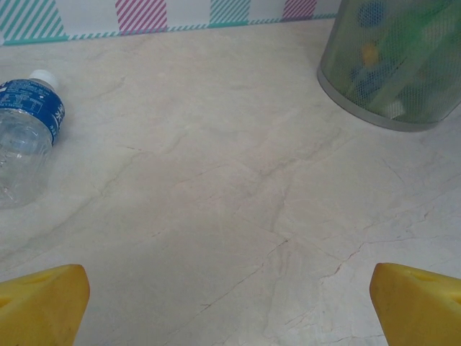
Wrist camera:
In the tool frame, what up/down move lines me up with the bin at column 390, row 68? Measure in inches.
1.4 in up
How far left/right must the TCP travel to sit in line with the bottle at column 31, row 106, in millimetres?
186 mm to the left
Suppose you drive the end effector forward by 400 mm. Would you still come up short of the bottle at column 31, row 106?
No
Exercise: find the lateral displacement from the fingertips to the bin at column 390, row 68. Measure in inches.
8.2 in to the right
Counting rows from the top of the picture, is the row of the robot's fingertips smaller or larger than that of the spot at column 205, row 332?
Smaller
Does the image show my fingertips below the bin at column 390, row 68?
Yes
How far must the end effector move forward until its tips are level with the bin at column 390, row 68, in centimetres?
30.8 cm
